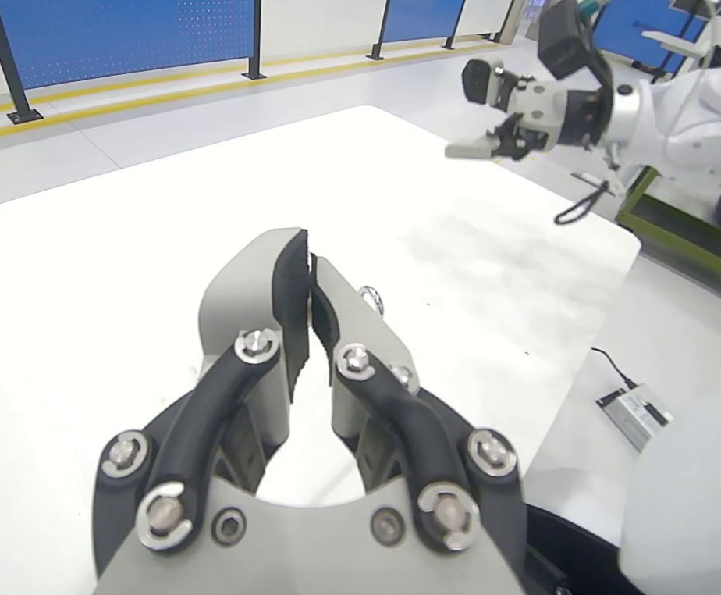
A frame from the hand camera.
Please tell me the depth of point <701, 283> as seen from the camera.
176 cm

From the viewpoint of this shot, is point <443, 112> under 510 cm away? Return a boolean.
true

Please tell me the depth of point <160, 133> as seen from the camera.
166 cm

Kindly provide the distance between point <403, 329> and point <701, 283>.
202 cm

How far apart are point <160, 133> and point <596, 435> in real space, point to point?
209 cm

